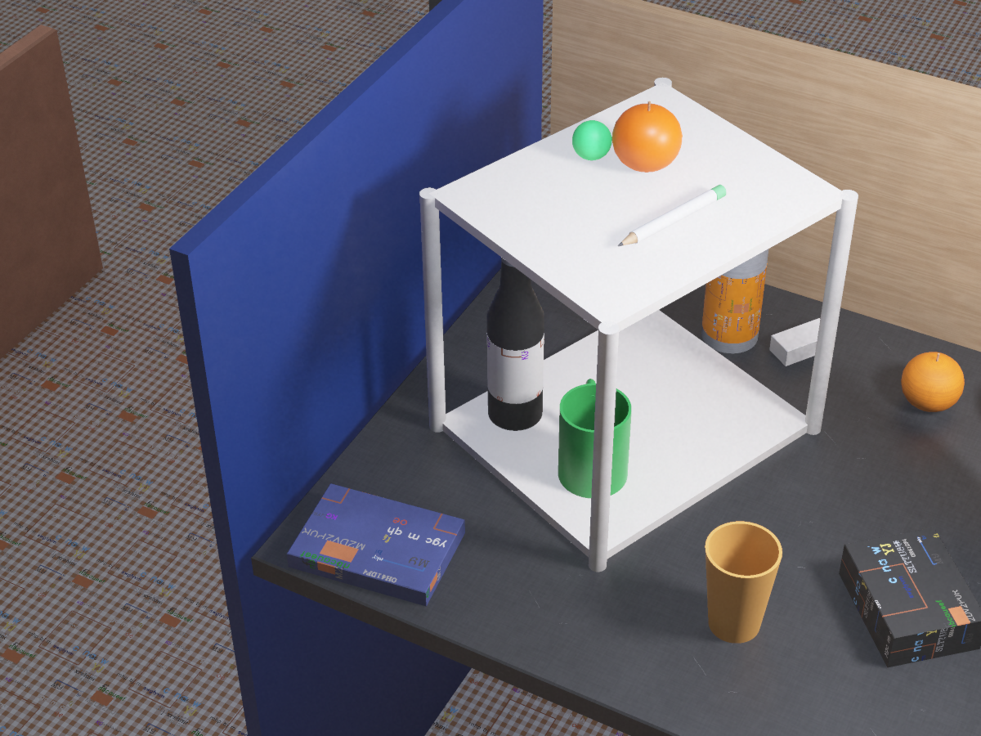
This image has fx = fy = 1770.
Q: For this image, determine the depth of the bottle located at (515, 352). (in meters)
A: 1.85
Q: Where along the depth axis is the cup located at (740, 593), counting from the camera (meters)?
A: 1.65
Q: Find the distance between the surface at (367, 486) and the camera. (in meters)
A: 1.88
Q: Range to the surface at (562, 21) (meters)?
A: 2.08
